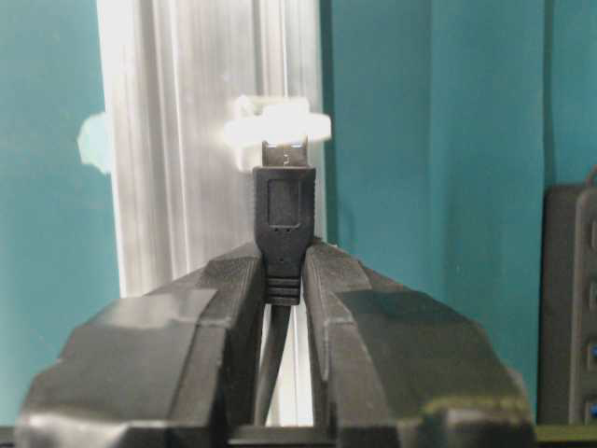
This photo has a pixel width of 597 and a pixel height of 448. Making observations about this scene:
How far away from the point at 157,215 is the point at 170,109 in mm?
32

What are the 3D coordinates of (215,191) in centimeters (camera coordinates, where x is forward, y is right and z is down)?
(18.6, -2.5, -1.3)

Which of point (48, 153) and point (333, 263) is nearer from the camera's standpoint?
point (333, 263)

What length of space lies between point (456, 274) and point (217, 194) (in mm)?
91

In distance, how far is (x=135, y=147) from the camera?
0.183 meters

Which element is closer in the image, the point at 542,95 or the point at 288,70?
the point at 288,70

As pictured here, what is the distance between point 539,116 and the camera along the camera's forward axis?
0.214 metres

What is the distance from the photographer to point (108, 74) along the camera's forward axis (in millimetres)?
182

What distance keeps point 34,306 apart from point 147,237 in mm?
44

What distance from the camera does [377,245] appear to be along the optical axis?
0.688 feet

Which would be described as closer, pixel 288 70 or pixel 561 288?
pixel 288 70

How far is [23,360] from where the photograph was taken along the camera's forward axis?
0.639ft

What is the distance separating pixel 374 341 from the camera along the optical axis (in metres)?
0.077

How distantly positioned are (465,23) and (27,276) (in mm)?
166

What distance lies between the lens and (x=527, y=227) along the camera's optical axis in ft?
0.716

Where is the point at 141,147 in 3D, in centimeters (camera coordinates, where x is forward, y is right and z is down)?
(18.3, -4.6, -2.6)

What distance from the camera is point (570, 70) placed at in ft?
0.703

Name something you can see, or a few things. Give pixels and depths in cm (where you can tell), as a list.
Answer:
- silver rail (178, 187): 18.5 cm
- whitish ring (277, 126)
